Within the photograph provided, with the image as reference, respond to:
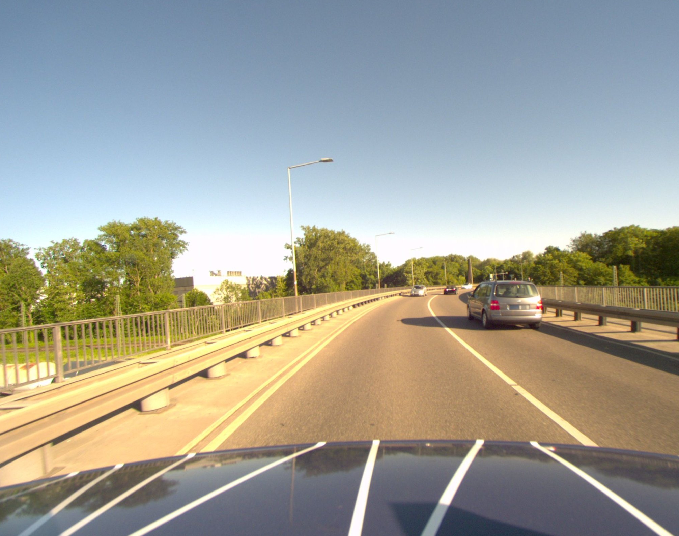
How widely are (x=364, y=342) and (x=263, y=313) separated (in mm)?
6054

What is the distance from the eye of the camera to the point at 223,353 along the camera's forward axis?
4.86 meters

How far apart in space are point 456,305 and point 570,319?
10.3m

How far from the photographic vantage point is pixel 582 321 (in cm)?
949

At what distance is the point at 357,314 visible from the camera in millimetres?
16649

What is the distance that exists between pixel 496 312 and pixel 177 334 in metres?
8.57

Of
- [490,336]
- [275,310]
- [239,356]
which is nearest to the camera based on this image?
[239,356]

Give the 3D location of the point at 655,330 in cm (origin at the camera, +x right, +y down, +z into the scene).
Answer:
(878, 171, 744)

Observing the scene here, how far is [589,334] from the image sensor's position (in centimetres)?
802

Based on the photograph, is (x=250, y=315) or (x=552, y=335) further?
(x=250, y=315)

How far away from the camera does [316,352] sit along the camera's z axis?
7833 mm

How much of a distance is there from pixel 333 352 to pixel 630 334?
806cm

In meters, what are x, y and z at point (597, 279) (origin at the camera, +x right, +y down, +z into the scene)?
(67.07, 2.77, 72.13)

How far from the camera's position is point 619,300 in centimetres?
1101

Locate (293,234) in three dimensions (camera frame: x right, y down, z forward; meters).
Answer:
(-2.52, -1.89, 18.34)

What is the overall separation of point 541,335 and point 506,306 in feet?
6.11

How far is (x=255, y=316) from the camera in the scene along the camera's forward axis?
41.9 ft

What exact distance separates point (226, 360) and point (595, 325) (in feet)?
36.3

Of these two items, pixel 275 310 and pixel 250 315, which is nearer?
pixel 250 315

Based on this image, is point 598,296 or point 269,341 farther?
point 598,296

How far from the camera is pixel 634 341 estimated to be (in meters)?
6.69

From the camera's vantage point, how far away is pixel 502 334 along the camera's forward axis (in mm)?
8138

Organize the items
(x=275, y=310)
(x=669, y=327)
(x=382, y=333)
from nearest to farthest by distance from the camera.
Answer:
1. (x=669, y=327)
2. (x=382, y=333)
3. (x=275, y=310)
